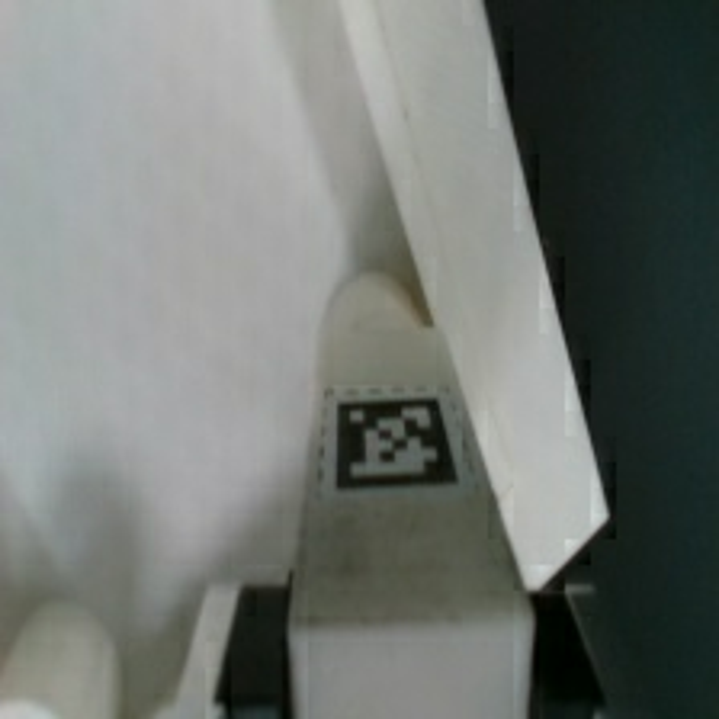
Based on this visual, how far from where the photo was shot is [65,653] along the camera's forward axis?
0.149 m

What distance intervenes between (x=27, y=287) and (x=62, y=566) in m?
0.051

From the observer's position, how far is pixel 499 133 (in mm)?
115

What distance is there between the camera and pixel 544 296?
12.4 cm

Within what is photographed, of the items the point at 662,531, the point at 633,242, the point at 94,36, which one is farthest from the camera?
the point at 662,531

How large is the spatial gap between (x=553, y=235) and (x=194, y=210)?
0.103 meters

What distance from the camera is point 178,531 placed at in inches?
6.24

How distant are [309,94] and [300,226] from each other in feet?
0.067

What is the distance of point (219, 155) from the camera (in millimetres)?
138

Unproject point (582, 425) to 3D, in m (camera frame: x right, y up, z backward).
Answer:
(0.056, -0.010, -0.132)

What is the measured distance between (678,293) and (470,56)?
0.295 feet

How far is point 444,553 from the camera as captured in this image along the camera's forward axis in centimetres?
6.8

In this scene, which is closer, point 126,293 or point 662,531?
point 126,293

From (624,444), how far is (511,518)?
0.054 meters

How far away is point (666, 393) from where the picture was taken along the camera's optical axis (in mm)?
163

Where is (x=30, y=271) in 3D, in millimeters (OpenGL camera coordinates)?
(-92, 13, -140)

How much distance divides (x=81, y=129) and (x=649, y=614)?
0.199 m

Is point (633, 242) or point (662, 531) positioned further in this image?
point (662, 531)

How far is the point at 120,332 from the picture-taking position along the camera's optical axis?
145 mm

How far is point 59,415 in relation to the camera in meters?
0.149

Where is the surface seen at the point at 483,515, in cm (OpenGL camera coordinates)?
(1.7, -1.3, -7.2)

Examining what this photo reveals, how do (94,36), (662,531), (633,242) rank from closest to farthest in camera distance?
(94,36) → (633,242) → (662,531)
